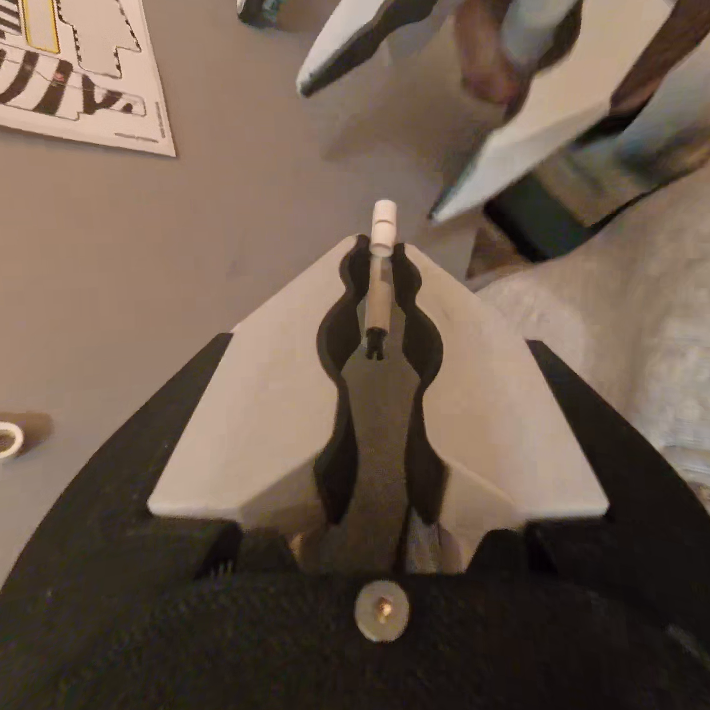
The real-world distance between the point at <499, 530> and the point at <539, 530> is approximately 0.6 cm.
Comparing how far the point at <183, 237> and the point at <539, 530> are from the camera, the nearer is the point at <539, 530>.
Depth-wise, of the point at <287, 182> and the point at <189, 213>, the nearer is the point at <189, 213>.
Measured in 3D, the distance from the point at <474, 135> to the point at <183, 237> is 20.5 cm.
